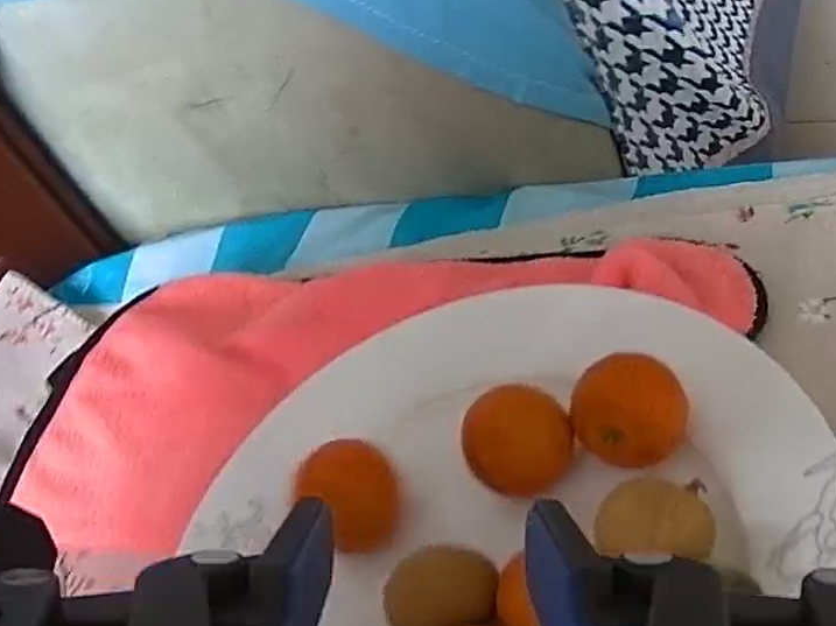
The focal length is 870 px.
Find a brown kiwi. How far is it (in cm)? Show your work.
Pixel: (442, 593)
Opposite edges: (385, 612), (498, 572)
Span in pixels = sqrt((498 - 385)^2 + (612 - 572)^2) = 120 px
True span ≈ 3.1 cm
Depth = focal length * true span / span in pixels = 870 * 3.1 / 120 = 22.5 cm
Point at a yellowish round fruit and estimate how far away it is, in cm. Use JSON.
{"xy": [655, 518], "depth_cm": 19.6}
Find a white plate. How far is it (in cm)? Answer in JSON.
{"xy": [795, 419], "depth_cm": 20.9}
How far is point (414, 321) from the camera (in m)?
0.288
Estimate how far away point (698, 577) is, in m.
0.090
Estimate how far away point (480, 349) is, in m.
0.274
